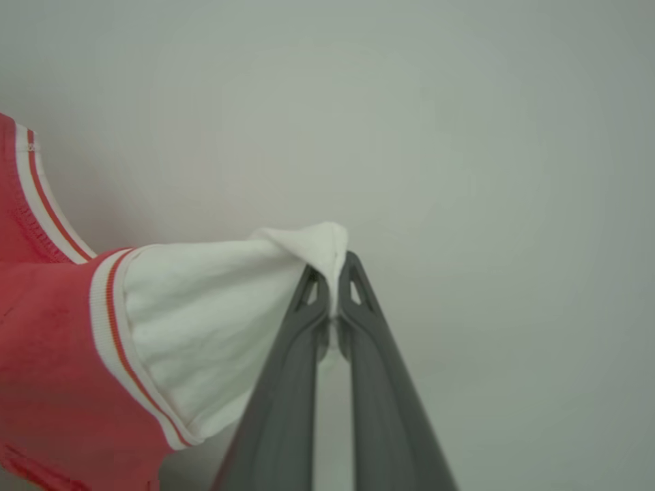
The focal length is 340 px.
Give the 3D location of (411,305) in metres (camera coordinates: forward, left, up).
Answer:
(0.304, -0.077, -0.055)

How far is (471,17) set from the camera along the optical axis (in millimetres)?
205

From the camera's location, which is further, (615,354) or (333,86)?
(615,354)

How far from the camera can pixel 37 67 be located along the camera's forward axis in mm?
272

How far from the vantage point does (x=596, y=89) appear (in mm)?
208

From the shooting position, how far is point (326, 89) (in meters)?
0.25

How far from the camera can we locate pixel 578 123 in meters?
0.22

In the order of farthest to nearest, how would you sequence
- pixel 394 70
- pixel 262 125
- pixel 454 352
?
pixel 454 352
pixel 262 125
pixel 394 70

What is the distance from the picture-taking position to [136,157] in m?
0.29

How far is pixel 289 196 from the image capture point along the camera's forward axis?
0.928 ft

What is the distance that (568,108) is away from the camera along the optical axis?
0.22 m

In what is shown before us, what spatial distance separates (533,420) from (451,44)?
1.176 ft

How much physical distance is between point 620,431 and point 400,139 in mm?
375

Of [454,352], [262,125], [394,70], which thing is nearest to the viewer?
[394,70]

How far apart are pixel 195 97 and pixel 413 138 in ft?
0.58

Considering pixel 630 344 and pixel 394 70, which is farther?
pixel 630 344

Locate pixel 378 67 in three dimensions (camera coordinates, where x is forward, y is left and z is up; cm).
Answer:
(23.3, -3.6, 12.7)

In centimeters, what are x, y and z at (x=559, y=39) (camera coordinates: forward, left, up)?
(20.0, -14.7, 13.0)

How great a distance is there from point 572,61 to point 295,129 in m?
0.19

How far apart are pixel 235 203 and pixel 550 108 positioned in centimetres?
24.9

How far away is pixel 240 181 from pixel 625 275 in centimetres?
32.5

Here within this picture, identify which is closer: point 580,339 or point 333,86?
point 333,86

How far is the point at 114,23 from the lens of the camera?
0.25 meters
